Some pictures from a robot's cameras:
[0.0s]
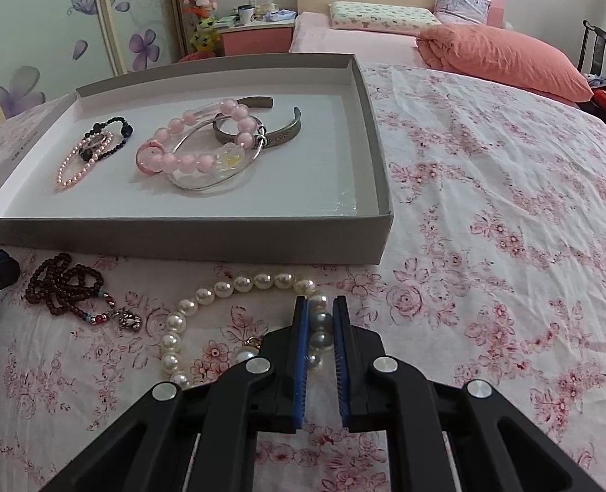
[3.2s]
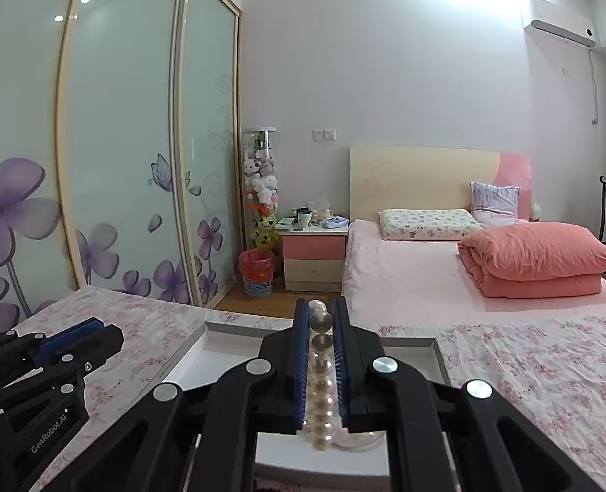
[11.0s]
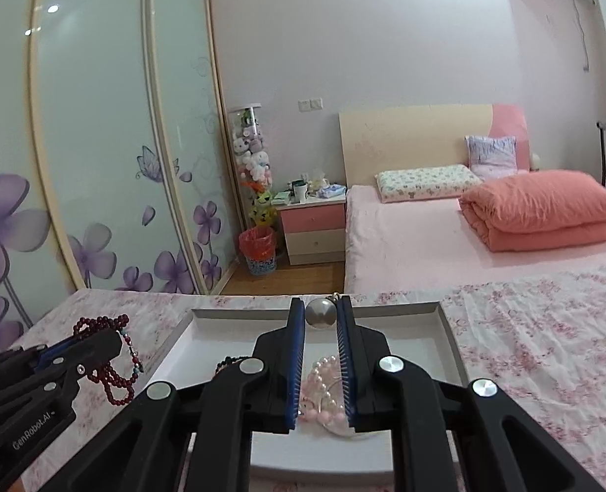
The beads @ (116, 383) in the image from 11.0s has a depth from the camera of 15.4 centimeters.
